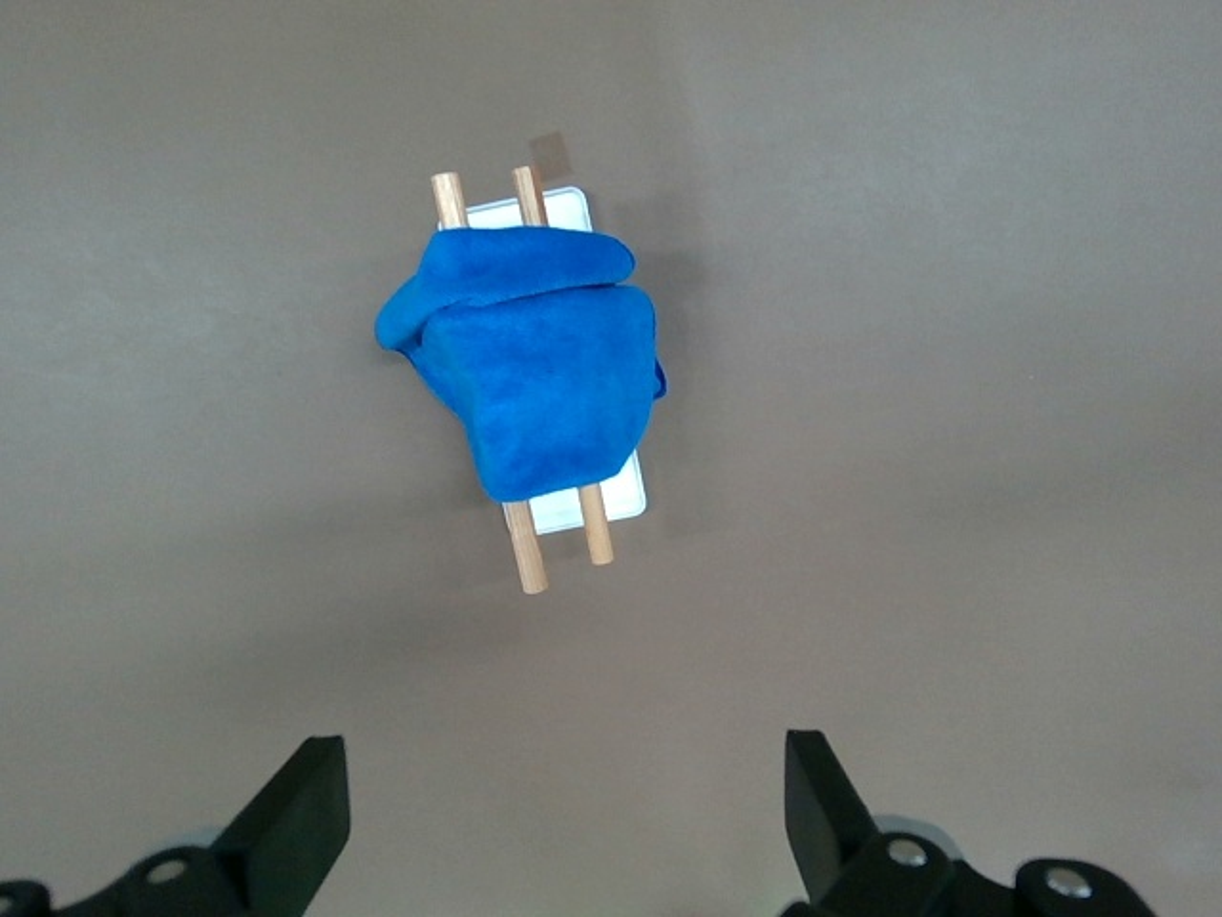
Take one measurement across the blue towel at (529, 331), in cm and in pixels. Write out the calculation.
Real size ≈ 16.7 cm
Edges: (455, 229), (623, 461)
Size in pixels = √((623 − 455)² + (461 − 229)²) = 286 px
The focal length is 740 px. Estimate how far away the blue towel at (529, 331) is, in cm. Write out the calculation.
Distance from the camera = focal length × real size / size in pixels = 740 × 16.7 / 286 = 43.2 cm
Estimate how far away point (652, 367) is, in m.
0.488
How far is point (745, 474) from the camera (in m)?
0.559
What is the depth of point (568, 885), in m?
0.624
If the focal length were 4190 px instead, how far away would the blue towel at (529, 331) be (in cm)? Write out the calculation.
Distance from the camera = focal length × real size / size in pixels = 4190 × 16.7 / 286 = 244.7 cm
